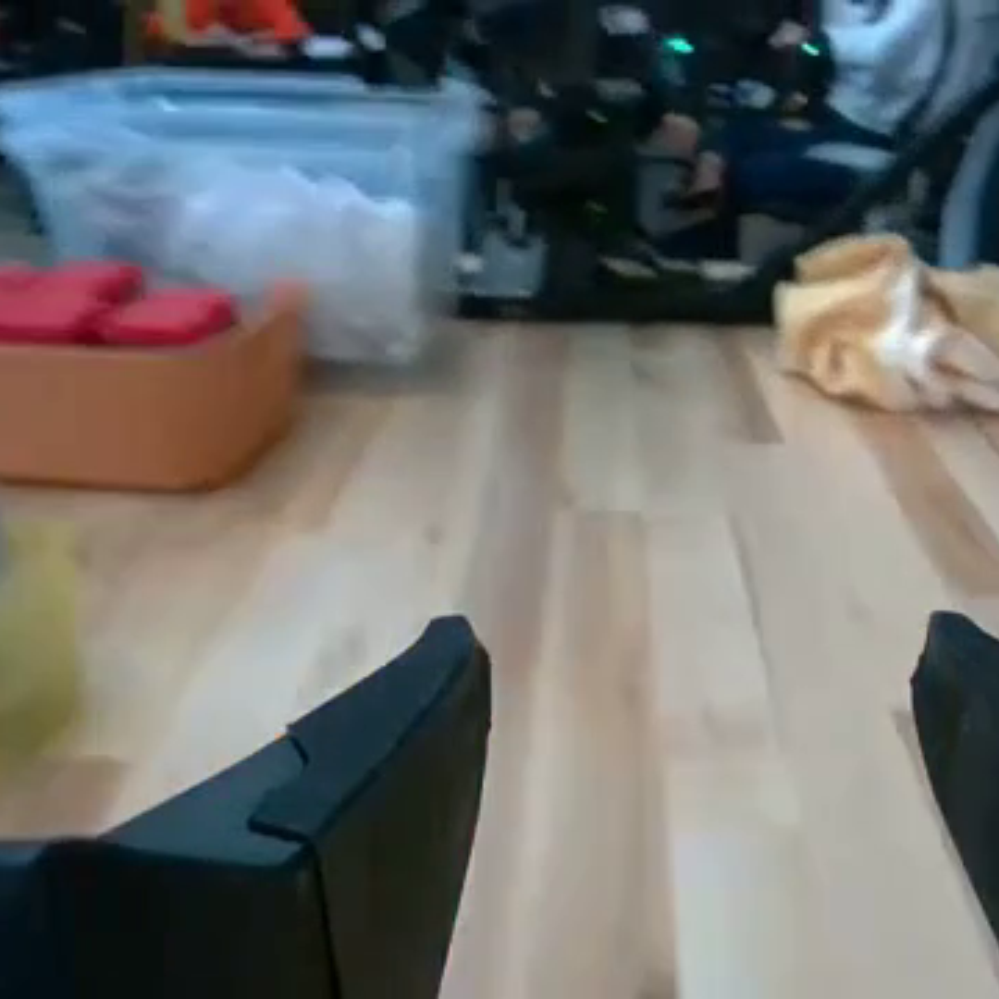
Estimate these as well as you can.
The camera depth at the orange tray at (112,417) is 429 millimeters.
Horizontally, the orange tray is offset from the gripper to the left.
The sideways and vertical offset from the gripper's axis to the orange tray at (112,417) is 253 millimeters to the left and 50 millimeters down.
